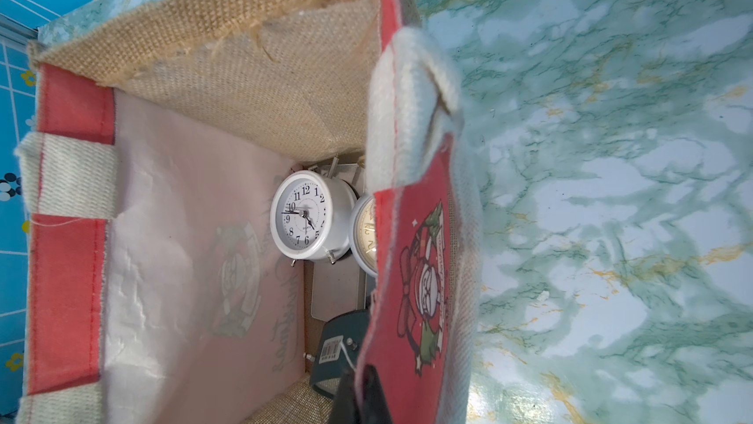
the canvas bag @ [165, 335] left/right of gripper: left
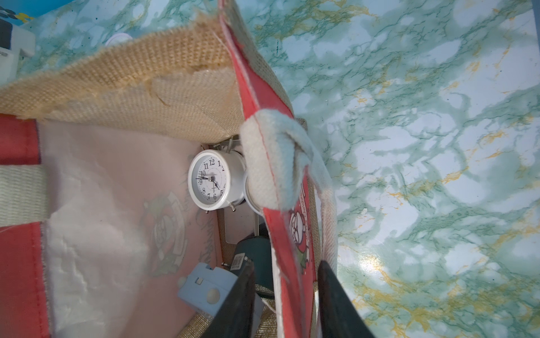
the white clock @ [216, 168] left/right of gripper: left
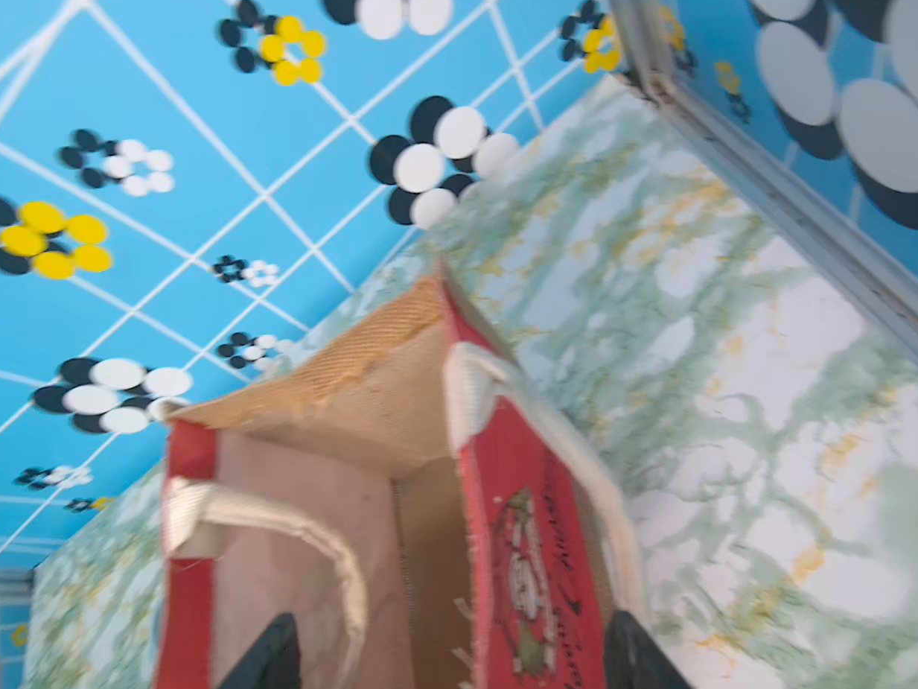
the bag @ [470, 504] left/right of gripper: right
